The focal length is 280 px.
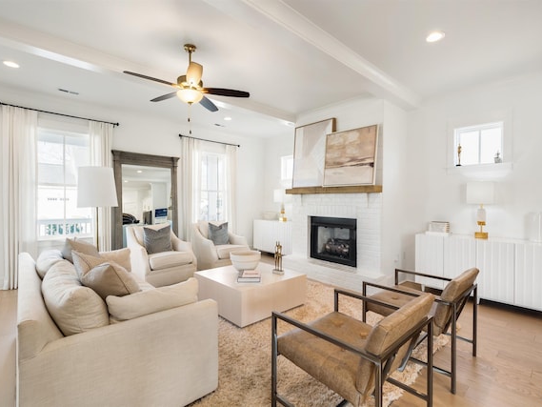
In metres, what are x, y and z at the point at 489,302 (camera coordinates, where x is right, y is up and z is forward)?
(2.70, -1.23, 3.38)

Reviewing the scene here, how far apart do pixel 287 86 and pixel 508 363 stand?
3636 millimetres

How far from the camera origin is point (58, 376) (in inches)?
50.1

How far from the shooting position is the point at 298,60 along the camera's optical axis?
119 inches

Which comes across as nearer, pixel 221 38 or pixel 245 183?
pixel 221 38

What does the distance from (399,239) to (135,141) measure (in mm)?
4731

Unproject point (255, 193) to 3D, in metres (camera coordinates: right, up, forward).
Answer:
(-0.36, 0.23, 6.77)

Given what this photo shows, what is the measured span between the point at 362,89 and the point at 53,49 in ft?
10.8

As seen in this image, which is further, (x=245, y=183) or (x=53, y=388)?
(x=245, y=183)

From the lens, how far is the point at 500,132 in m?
3.51

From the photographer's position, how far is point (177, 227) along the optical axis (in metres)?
5.39

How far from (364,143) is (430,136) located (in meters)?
1.02

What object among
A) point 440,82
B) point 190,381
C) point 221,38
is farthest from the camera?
point 440,82

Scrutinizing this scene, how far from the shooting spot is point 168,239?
4.31 metres

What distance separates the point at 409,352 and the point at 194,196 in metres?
4.83

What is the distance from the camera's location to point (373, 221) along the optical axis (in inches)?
155

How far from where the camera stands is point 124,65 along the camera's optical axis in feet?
10.2

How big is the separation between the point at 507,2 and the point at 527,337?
2.87 m

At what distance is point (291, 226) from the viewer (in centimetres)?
552

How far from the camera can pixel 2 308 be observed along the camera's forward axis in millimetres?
3225

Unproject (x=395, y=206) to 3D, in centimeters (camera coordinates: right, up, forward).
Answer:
(187, -4, 411)

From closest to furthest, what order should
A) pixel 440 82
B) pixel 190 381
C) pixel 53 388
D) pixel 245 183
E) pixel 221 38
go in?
pixel 53 388 < pixel 190 381 < pixel 221 38 < pixel 440 82 < pixel 245 183
